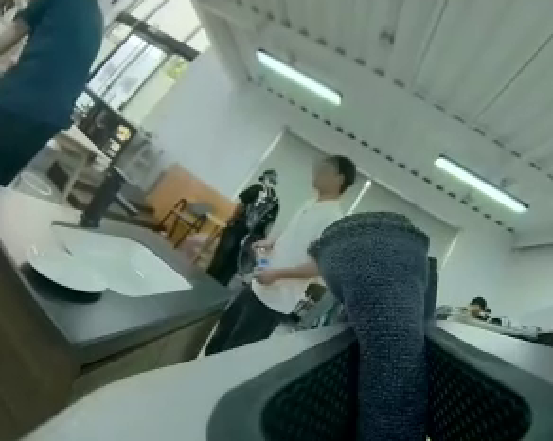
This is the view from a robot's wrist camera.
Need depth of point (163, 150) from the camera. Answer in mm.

5233 mm

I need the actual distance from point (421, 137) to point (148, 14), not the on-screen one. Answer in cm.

730.7 cm

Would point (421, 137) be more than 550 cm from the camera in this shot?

no

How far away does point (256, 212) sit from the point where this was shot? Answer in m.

3.401 m

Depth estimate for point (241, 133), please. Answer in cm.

519.3 cm

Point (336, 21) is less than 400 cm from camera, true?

yes

